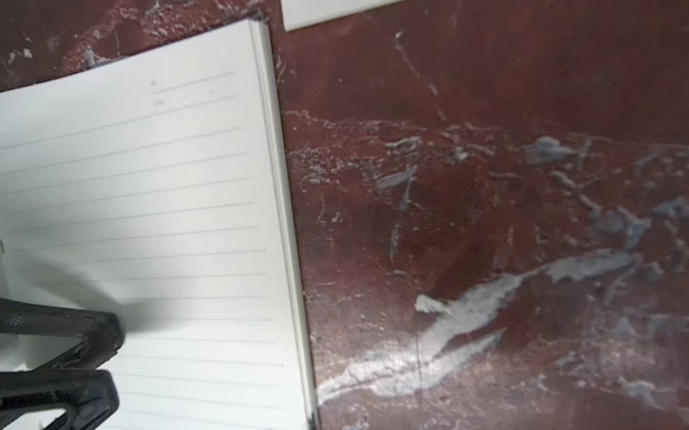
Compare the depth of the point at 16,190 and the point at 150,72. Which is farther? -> point at 16,190
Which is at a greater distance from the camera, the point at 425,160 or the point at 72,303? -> point at 72,303
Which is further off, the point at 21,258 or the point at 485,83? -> point at 21,258
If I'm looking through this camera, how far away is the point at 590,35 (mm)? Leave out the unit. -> 118
